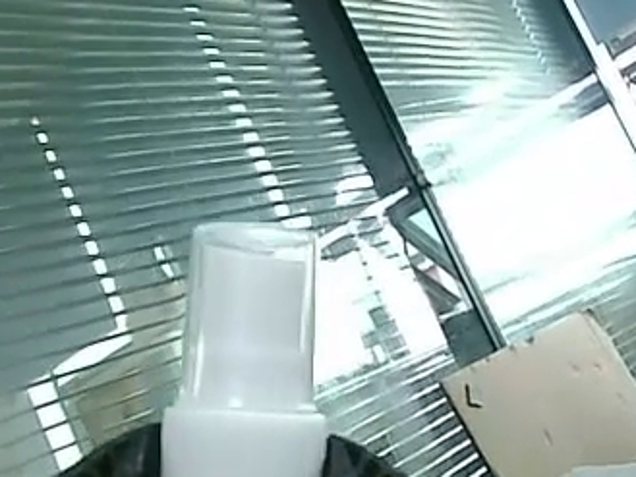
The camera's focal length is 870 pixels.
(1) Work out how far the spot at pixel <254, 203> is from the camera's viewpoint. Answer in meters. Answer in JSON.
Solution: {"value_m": 1.05}
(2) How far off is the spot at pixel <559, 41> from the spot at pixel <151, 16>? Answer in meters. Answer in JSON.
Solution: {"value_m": 1.03}
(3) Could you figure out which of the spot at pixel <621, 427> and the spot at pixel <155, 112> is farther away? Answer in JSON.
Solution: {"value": "spot at pixel <621, 427>"}
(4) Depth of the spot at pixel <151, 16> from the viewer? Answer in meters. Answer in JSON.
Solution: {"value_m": 1.08}
